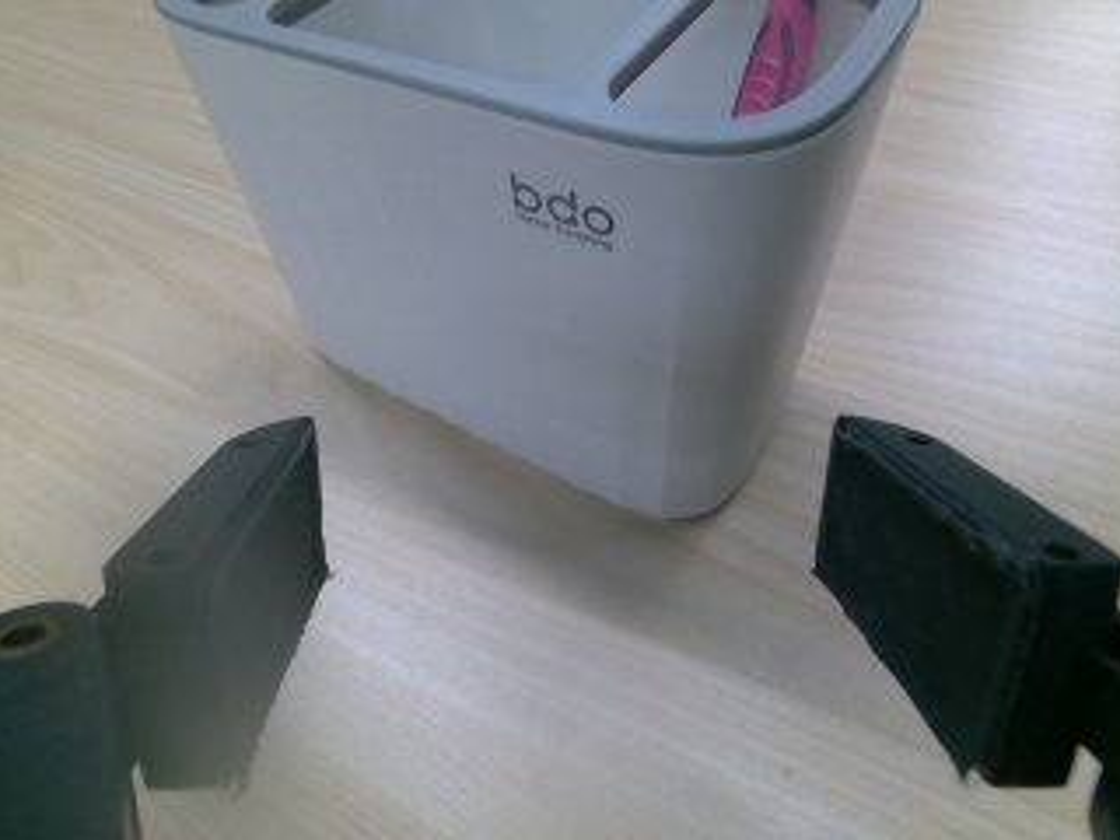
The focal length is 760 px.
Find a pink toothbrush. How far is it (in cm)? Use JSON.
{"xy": [778, 40], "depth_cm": 14.6}
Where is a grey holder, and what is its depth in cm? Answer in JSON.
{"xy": [554, 246], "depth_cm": 13.6}
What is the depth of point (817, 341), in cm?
23.2
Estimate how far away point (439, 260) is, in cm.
16.1
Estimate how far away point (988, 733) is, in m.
0.072
